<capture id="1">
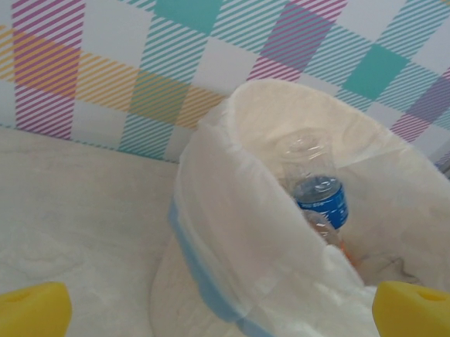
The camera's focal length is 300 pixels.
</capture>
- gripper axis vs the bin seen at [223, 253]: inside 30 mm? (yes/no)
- No
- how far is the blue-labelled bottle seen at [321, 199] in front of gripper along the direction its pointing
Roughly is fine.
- 245 mm
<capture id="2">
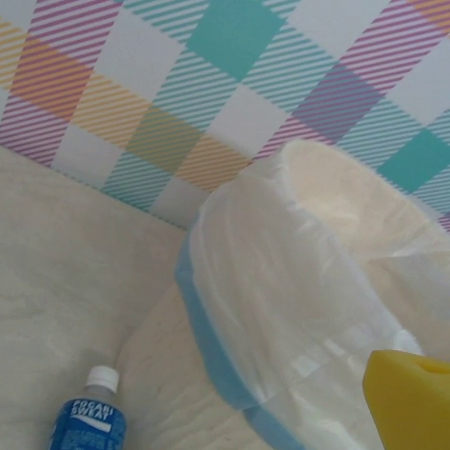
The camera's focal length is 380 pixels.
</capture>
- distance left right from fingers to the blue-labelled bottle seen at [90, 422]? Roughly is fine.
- Left: 72 mm
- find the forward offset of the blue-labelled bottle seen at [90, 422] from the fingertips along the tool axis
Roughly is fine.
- 142 mm
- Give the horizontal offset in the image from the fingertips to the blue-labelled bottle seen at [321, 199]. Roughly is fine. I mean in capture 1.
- Right: 122 mm
